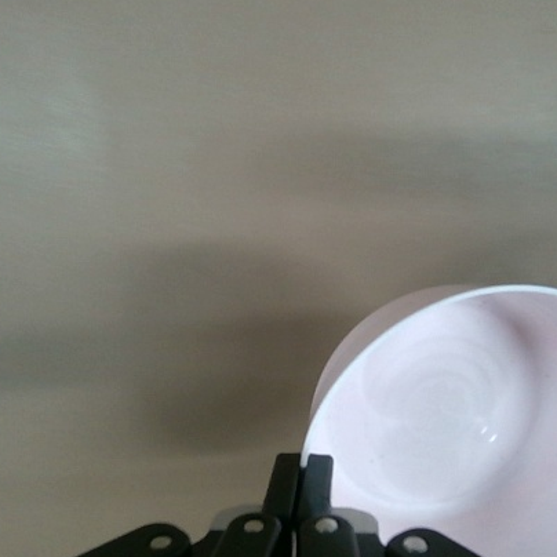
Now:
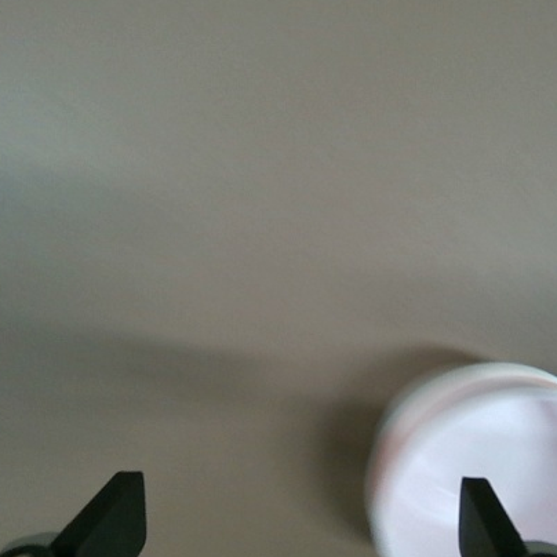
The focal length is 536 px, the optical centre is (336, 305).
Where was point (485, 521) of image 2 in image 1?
on the gripper
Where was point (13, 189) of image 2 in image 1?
[428, 227]
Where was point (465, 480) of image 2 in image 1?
on the gripper
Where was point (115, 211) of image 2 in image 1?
[508, 228]
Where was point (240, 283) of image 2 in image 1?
out of view
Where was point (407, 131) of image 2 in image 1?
out of view
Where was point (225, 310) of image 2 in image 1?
out of view
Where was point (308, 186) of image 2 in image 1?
out of view
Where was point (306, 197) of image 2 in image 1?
out of view
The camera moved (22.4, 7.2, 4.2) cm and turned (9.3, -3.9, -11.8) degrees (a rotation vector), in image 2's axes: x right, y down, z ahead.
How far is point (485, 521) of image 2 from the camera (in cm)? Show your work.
In image 1: it moves with the camera, so can't triangulate
Depth by eye ≈ 12.5 cm
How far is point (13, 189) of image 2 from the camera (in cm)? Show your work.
In image 1: (428, 227)
Lens distortion: small
Corrected for the turn = (428, 227) rotated by (-9.3, 3.9, 11.8) degrees = (470, 338)
Shift in x = 470 - 13 = 457 px
Pixels from centre = 470 - 336 = 134 px
Depth = (focal length · move right - pixels from centre · move ahead) / shift = (536 · 22.4 - 134 · 4.2) / 457 = (12006.4 - 562.8) / 457 = 11443.6 / 457 = 25.0 cm
